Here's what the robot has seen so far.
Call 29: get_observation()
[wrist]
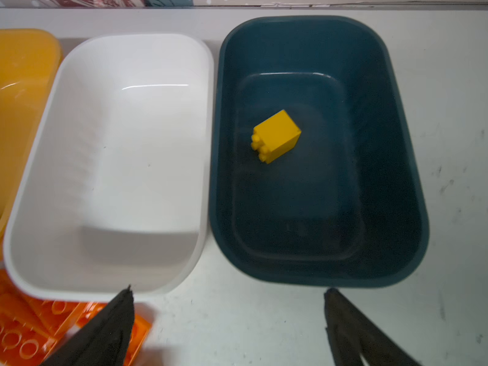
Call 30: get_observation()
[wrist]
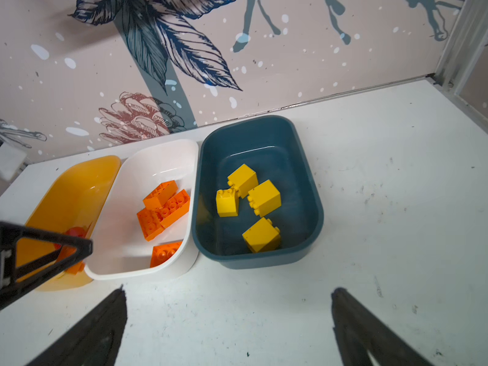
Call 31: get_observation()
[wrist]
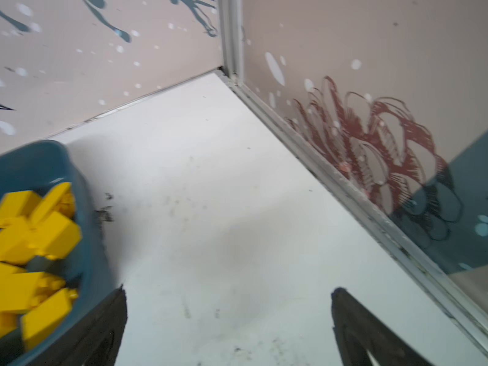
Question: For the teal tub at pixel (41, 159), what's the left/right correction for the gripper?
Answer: 25.8 cm to the left

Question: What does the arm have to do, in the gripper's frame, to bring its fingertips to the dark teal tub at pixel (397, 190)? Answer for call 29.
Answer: 14.7 cm to the right, 0.0 cm up, 9.2 cm forward

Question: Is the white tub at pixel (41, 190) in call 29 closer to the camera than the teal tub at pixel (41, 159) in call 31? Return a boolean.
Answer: true

